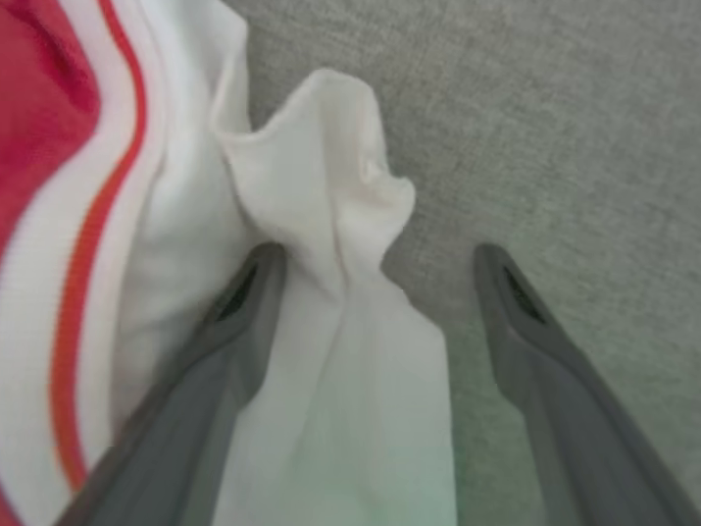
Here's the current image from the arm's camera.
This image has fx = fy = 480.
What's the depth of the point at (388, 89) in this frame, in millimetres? roughly 96 millimetres
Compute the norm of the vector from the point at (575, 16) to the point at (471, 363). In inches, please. roughly 3.2 inches
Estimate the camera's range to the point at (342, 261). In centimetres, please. roughly 9.5 centimetres
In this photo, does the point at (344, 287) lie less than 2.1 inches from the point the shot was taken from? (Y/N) N
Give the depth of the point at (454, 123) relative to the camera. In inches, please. roughly 3.9 inches
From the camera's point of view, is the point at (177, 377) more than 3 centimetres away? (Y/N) Y
